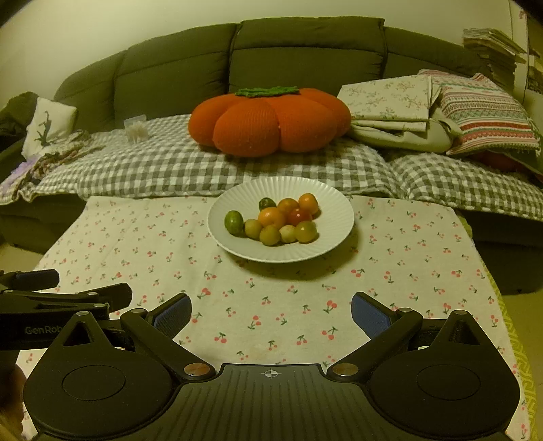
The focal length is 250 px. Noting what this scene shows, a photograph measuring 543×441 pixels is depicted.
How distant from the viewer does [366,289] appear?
0.968 feet

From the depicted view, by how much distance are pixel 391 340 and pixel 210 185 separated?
0.446 meters

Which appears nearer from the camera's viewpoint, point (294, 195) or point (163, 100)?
point (294, 195)

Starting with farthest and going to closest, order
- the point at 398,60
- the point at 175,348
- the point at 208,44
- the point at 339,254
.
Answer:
1. the point at 208,44
2. the point at 398,60
3. the point at 339,254
4. the point at 175,348

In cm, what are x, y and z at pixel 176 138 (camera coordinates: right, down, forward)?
(-25.0, -25.1, 59.4)

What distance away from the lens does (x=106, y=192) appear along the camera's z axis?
500mm

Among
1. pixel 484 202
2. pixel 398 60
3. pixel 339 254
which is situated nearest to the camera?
pixel 339 254

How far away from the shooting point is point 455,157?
1.597 feet

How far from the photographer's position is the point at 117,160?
51.6cm

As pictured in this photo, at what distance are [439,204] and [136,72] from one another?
123.8 centimetres

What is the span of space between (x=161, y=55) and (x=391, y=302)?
1.198 m

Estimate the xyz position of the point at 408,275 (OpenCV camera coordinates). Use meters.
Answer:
(0.183, 0.055, 0.302)

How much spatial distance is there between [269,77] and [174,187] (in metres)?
0.614

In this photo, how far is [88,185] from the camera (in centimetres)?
50.5

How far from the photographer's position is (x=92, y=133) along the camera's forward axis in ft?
3.056

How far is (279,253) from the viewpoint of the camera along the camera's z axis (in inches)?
12.53

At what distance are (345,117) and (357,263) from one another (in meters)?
0.330

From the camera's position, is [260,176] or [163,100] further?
[163,100]

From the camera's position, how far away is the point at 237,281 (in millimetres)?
317

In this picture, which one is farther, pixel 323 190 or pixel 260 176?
pixel 260 176

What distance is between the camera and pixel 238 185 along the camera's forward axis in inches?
16.95

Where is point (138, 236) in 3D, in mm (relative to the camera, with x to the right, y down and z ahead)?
(-232, 4, 397)

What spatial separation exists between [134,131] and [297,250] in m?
0.619
